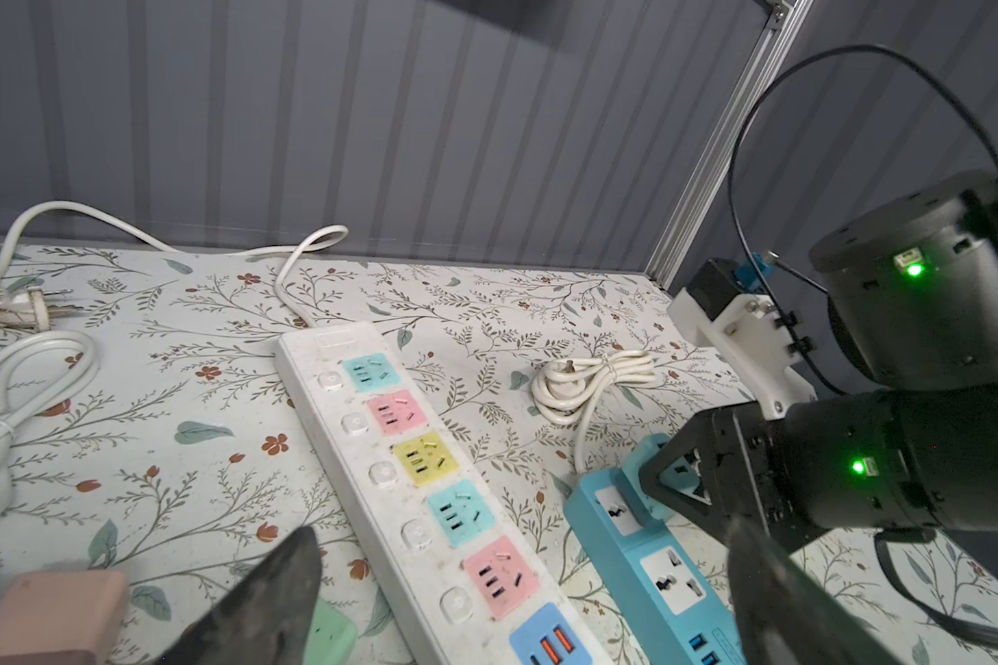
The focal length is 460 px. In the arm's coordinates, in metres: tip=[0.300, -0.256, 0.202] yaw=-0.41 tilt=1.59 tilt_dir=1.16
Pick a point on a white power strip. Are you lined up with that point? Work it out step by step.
White power strip: pixel (497, 637)
Going straight down, the gripper lands: below the image
Gap right in the image ≈ 0.042 m
Gap up in the image ≈ 0.077 m
Image right, in the arm's axes = (cos(yaw), sin(yaw)) = (cos(-0.41), sin(-0.41)) = (0.917, -0.399)
Image up, in the arm's axes = (-sin(yaw), cos(yaw)) = (0.399, 0.917)
Move = gap right × image right + gap up × image up = 0.042 × (0.917, -0.399) + 0.077 × (0.399, 0.917) = (0.069, 0.054) m
Goal = tip + move = (0.300, -0.256) + (0.069, 0.054) = (0.369, -0.202) m
Distance to move = √(0.069² + 0.054²) = 0.088 m
Lined up (within 0.02 m)? 0.088 ≥ 0.02, so no
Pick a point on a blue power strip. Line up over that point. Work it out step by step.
Blue power strip: pixel (680, 620)
Going straight down, the gripper lands: below the image
Gap right in the image ≈ 0.153 m
Gap up in the image ≈ 0.102 m
Image right, in the arm's axes = (cos(yaw), sin(yaw)) = (cos(-0.41), sin(-0.41)) = (0.917, -0.399)
Image up, in the arm's axes = (-sin(yaw), cos(yaw)) = (0.399, 0.917)
Move = gap right × image right + gap up × image up = 0.153 × (0.917, -0.399) + 0.102 × (0.399, 0.917) = (0.181, 0.032) m
Goal = tip + move = (0.300, -0.256) + (0.181, 0.032) = (0.481, -0.224) m
Distance to move = √(0.181² + 0.032²) = 0.184 m
Already lined up (within 0.02 m)? 0.184 ≥ 0.02, so no
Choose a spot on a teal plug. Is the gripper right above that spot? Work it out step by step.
Teal plug: pixel (333, 634)
Going straight down, the gripper lands: below the image
Gap right in the image ≈ -0.037 m
Gap up in the image ≈ 0.067 m
Image right, in the arm's axes = (cos(yaw), sin(yaw)) = (cos(-0.41), sin(-0.41)) = (0.917, -0.399)
Image up, in the arm's axes = (-sin(yaw), cos(yaw)) = (0.399, 0.917)
Move = gap right × image right + gap up × image up = -0.037 × (0.917, -0.399) + 0.067 × (0.399, 0.917) = (-0.007, 0.076) m
Goal = tip + move = (0.300, -0.256) + (-0.007, 0.076) = (0.293, -0.180) m
Distance to move = √((-0.007)² + 0.076²) = 0.076 m
Lined up (within 0.02 m)? 0.076 ≥ 0.02, so no
